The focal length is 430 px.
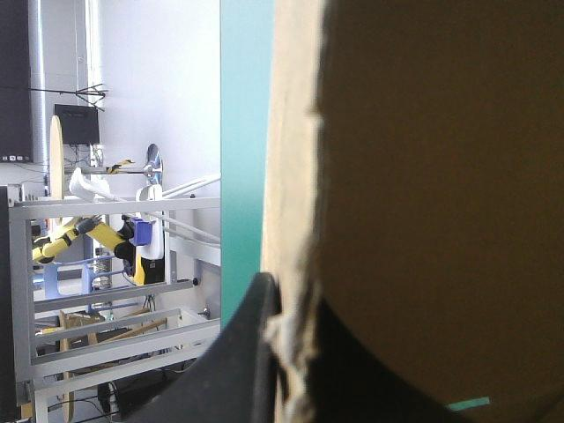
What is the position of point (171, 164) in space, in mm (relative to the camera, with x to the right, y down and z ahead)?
(-946, -226, 3849)

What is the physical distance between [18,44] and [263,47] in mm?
5444

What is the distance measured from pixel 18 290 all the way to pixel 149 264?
1847 millimetres

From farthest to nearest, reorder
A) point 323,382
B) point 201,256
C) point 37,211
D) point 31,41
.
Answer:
point 31,41, point 201,256, point 37,211, point 323,382

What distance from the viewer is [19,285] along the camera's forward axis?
1.786 meters

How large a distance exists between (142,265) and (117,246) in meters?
0.568

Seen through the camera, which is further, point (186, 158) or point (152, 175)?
point (152, 175)

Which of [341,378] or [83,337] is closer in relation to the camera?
[341,378]

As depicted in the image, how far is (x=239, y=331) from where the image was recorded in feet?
0.282

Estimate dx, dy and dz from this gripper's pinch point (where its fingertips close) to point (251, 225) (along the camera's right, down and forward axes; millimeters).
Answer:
(-35, 12, 418)

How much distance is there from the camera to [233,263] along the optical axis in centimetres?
59.3

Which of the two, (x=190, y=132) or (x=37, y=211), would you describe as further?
(x=190, y=132)

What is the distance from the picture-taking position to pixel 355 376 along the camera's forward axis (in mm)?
70

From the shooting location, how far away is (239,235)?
574 millimetres

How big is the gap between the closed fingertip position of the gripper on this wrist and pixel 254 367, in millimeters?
47

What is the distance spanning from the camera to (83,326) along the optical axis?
318.8cm

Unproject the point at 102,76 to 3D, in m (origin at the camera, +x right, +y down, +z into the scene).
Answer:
(-2.169, -1.404, 5.417)

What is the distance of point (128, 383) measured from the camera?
2.610 metres

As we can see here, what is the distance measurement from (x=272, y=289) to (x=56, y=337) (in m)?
3.404

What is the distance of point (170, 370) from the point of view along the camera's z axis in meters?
2.748

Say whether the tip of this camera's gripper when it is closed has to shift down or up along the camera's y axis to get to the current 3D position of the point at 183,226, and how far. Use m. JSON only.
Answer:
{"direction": "down", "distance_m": 0.247}

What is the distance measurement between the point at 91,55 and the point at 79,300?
10.563ft

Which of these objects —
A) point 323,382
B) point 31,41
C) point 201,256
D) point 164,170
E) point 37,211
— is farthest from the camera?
point 31,41

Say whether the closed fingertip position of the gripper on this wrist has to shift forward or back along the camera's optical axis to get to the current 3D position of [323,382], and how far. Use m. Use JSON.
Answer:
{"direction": "back", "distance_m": 0.052}

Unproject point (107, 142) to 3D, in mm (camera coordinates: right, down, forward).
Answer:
(-2102, -584, 5371)

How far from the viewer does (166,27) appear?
382.1cm

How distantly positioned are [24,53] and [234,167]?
5.380m
